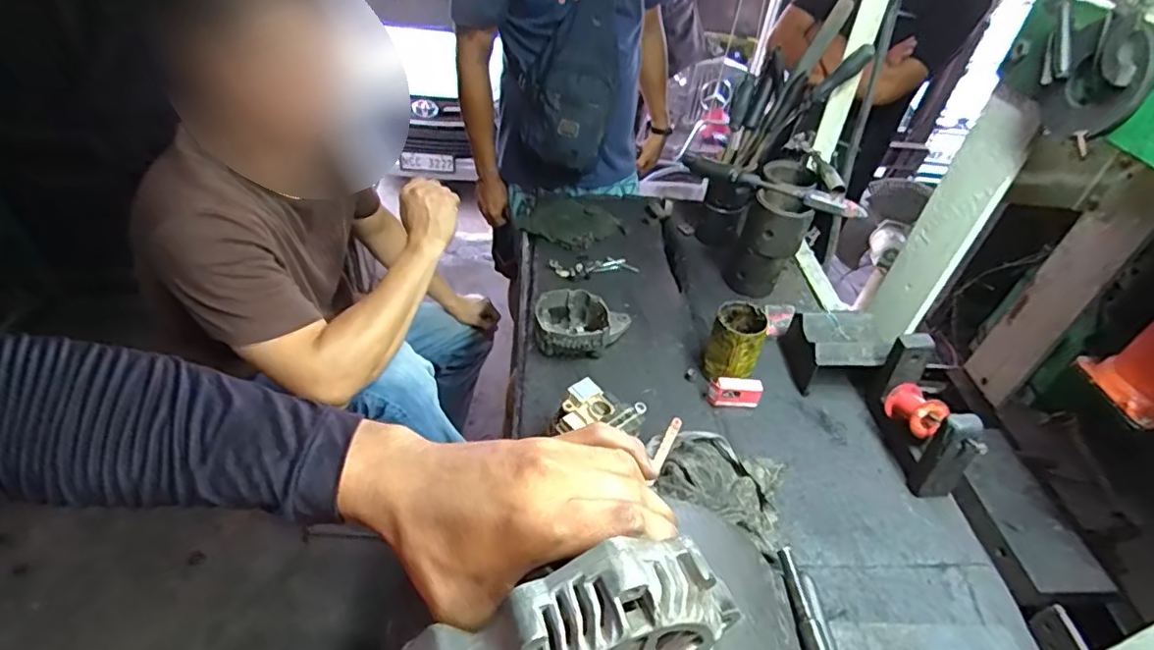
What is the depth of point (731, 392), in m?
0.833
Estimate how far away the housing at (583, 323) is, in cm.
92.4
